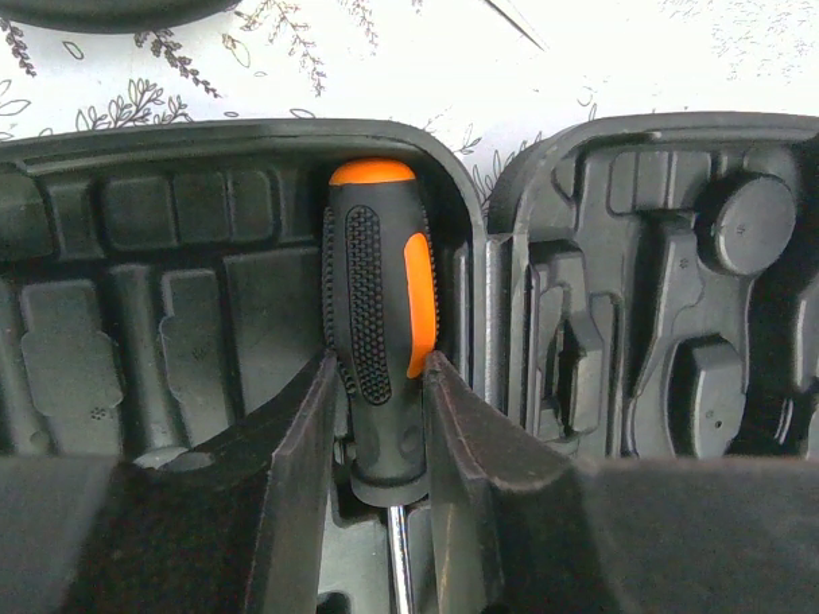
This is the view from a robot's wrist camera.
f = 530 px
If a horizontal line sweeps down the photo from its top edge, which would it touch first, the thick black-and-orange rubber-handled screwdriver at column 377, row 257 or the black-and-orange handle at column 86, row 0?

the black-and-orange handle

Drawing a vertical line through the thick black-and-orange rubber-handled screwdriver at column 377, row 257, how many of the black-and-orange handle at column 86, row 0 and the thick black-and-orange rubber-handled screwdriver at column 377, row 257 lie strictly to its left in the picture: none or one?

one

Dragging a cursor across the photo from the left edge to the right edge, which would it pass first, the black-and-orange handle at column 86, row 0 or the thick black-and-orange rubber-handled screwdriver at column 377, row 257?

the black-and-orange handle

